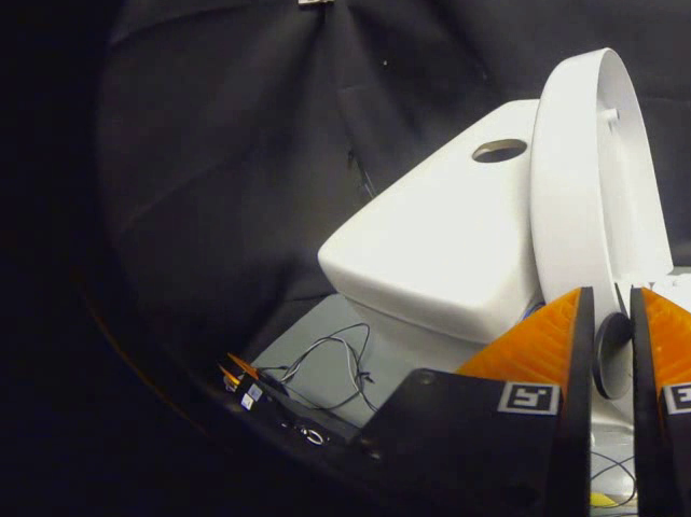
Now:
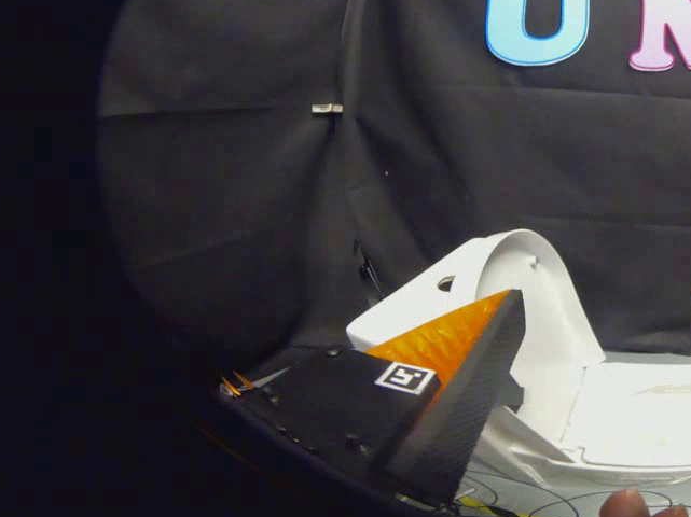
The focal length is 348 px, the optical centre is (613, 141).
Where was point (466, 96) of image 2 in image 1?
out of view
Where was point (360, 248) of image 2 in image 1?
[356, 159]
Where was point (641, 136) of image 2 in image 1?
out of view
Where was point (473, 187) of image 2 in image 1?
[491, 58]
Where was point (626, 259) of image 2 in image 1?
[669, 146]
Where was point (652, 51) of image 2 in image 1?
out of view
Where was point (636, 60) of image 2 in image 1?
out of view
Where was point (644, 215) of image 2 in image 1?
out of view
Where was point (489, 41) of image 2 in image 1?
out of view
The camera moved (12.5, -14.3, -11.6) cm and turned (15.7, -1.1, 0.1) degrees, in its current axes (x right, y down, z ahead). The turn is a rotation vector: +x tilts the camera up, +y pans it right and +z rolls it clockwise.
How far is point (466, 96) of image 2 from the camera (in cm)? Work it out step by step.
Match in image 1: out of view, so can't triangulate
Depth by eye: about 91.7 cm
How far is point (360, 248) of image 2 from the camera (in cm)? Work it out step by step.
Match in image 1: (356, 159)
Lens distortion: too large to triangulate
Depth by eye: about 97.2 cm
